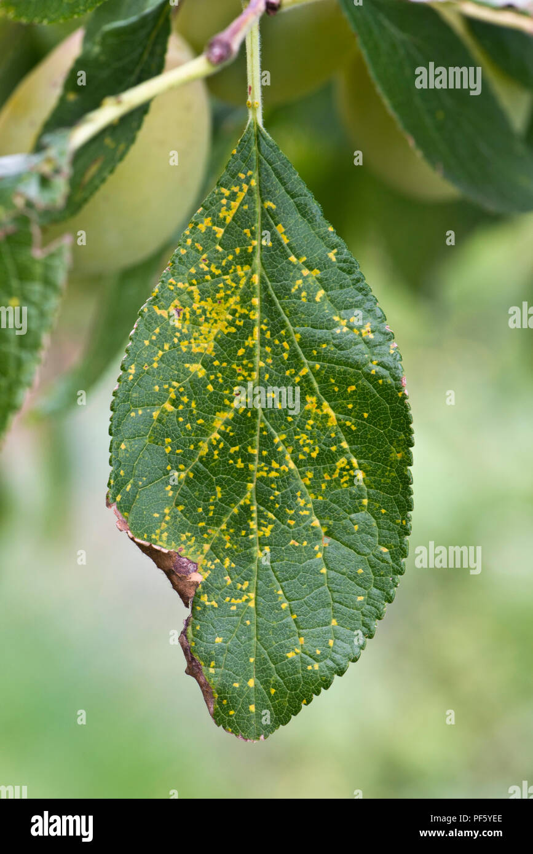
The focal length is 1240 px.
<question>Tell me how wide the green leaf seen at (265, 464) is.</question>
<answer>~3.6 centimetres</answer>
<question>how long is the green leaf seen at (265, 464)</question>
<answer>~7.3 centimetres</answer>
